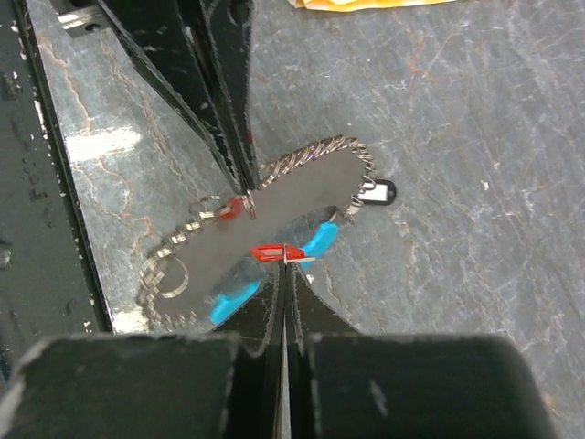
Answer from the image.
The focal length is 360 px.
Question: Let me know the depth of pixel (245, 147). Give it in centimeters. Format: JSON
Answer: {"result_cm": 14.7}

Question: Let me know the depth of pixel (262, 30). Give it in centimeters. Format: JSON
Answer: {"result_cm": 28.8}

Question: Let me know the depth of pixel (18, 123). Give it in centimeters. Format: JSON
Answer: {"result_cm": 23.5}

